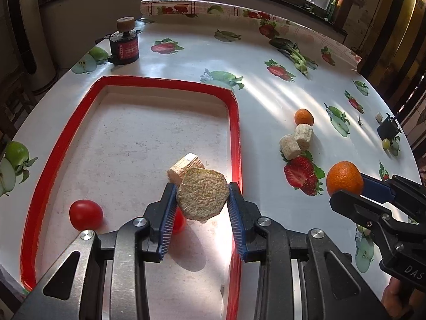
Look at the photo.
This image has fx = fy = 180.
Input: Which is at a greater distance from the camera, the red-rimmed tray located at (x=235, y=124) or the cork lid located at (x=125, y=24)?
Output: cork lid
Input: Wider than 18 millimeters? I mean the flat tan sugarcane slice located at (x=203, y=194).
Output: Yes.
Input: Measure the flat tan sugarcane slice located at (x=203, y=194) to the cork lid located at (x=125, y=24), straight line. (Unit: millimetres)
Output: 317
